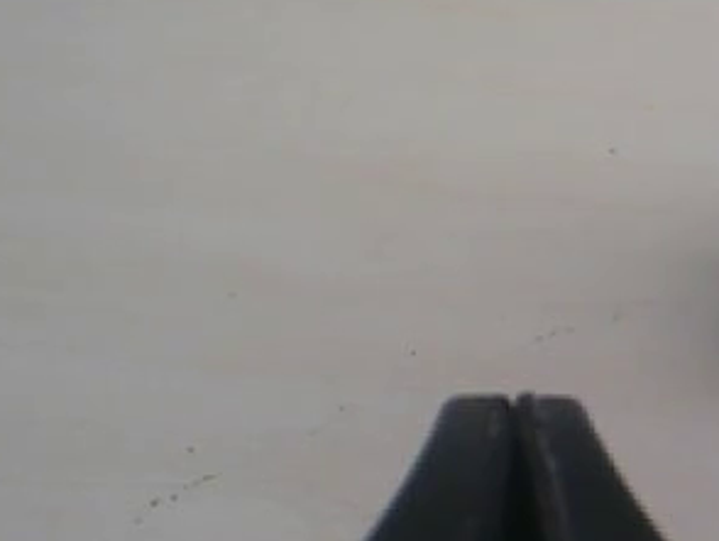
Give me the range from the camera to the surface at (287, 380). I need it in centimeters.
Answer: approx. 36.8cm
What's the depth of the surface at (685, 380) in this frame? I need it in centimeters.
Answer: approx. 35.7cm
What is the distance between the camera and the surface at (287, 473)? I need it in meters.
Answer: approx. 0.341m
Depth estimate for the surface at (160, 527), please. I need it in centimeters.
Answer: approx. 33.2cm
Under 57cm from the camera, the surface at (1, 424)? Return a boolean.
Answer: true
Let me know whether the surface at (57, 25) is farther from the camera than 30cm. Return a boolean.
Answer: true
